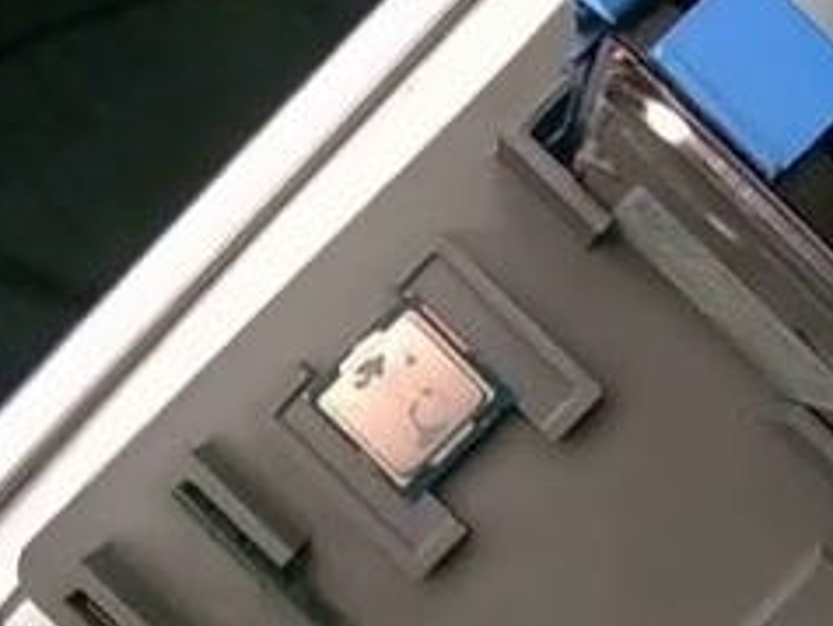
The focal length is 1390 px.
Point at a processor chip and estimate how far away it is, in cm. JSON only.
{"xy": [407, 400], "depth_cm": 33.4}
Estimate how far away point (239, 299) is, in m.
0.355
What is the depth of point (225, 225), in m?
0.356
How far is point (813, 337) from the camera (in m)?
0.238
